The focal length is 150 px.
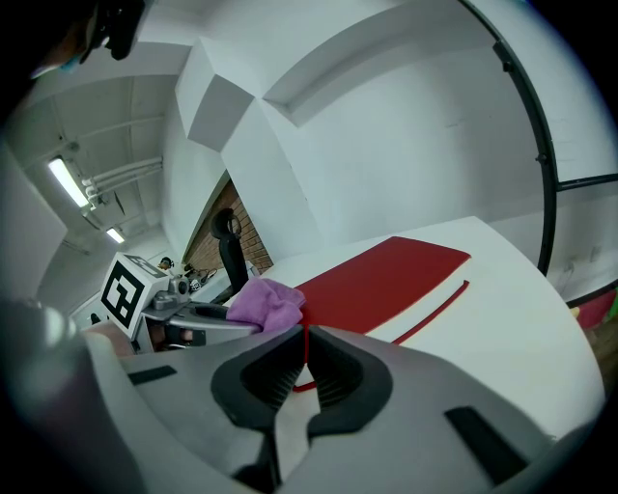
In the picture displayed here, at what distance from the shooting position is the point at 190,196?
123.7 centimetres

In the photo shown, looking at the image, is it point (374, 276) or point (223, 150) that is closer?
point (374, 276)

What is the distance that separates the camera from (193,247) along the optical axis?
7.784ft

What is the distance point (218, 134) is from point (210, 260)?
2.069 metres

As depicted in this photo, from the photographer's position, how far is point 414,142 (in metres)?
0.386

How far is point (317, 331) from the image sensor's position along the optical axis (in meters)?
0.095

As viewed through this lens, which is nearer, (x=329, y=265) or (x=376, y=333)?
(x=376, y=333)

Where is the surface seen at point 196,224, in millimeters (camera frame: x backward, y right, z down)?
(-1463, -1344, -302)

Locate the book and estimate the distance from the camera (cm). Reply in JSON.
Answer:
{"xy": [387, 275], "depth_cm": 18.5}

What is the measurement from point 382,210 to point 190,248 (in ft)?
11.170

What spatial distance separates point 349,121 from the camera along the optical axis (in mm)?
461

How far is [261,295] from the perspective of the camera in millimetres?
175

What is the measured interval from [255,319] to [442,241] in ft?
1.306

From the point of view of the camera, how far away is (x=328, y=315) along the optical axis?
16.8cm

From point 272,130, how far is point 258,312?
61.4 centimetres

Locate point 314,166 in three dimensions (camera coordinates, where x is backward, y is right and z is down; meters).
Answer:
(-0.606, 0.020, -0.377)

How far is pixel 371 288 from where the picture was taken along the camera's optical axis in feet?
0.586

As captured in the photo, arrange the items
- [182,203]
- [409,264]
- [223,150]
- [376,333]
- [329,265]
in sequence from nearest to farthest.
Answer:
[376,333] < [409,264] < [329,265] < [223,150] < [182,203]
